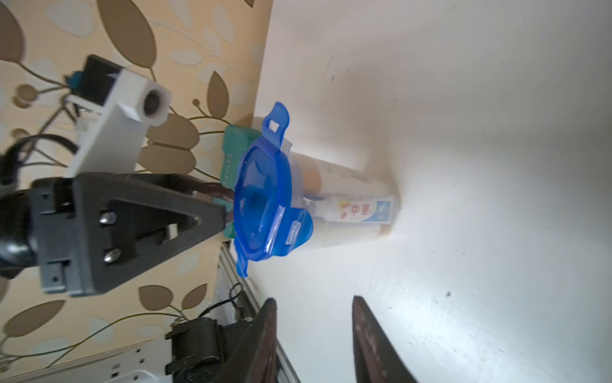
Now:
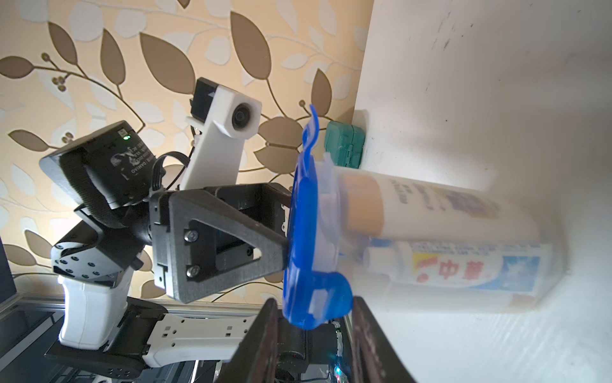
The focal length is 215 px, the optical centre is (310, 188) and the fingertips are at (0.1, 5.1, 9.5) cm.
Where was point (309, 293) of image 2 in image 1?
[289, 224]
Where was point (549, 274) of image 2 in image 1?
[393, 211]
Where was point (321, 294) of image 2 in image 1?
[297, 224]
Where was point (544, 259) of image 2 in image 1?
[392, 202]
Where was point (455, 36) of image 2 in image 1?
[337, 74]
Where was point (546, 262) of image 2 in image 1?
[392, 204]
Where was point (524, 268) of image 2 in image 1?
[385, 207]
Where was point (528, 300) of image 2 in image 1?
[386, 228]
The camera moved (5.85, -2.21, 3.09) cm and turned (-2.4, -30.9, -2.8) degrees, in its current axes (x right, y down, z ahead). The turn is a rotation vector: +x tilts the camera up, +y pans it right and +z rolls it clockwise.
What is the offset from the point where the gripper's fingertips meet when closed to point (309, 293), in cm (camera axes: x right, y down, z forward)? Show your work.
Same point in image 1: (289, 224)
Lens distortion: small
Without the rotation = (289, 224) rotated by (2.4, 30.9, 2.8) degrees = (410, 220)
Parallax in x = 410 − 309 = 101 px
Pixels from centre = 410 − 310 = 100 px
Depth = (focal length × move right − pixels from centre × move ahead) / parallax = (215 × 5.85 − 100 × 3.09) / 101 = (1257.75 − 309) / 101 = 948.75 / 101 = 9.4 cm
Right of the camera ≈ 0.0 cm
Down from the camera ≈ 4.3 cm
Offset = (right, down, depth) − fingertips = (0.0, 4.3, 9.4) − (0.1, 5.1, 9.5) = (-0.1, -0.8, -0.1) cm
Between the fingers? yes
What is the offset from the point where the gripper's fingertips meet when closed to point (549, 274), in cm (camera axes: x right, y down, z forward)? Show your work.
Same point in image 1: (393, 211)
Lens distortion: small
Without the rotation = (393, 211) rotated by (2.4, 30.9, 2.8) degrees = (582, 221)
Parallax in y = 221 − 274 = -53 px
Pixels from centre = 221 − 188 = 33 px
Depth = (focal length × move down − pixels from centre × move ahead) / parallax = (215 × (-2.21) − 33 × 3.09) / (-53) = (-475.15 − 101.97) / (-53) = -577.12 / (-53) = 10.9 cm
Right of the camera ≈ 12.2 cm
Down from the camera ≈ 4.1 cm
Offset = (right, down, depth) − fingertips = (12.2, 4.1, 10.9) − (0.1, 5.1, 9.5) = (12.1, -1.0, 1.4) cm
Between the fingers? no
